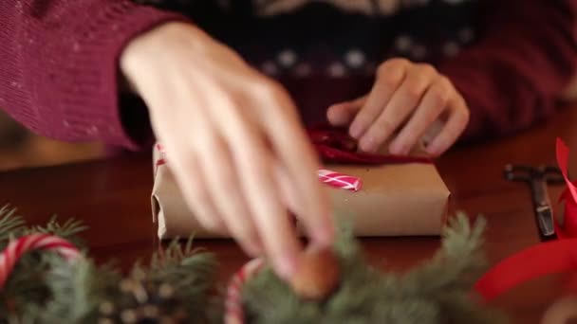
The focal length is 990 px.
Let me know the depth of the candy cane at (322, 173). (in mm)
663 millimetres.
